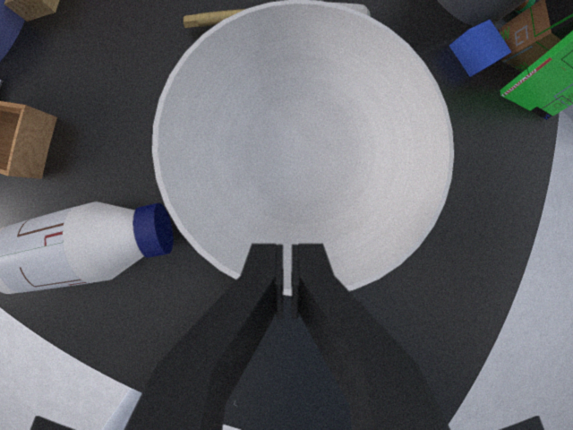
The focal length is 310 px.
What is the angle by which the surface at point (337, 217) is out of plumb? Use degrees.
57°
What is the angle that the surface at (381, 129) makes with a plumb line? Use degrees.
55°
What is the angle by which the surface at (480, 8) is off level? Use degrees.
90°
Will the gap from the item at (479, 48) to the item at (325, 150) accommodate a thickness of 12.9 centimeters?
no
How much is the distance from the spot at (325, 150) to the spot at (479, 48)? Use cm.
14.2 centimeters
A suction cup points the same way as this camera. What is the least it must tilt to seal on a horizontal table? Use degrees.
4°
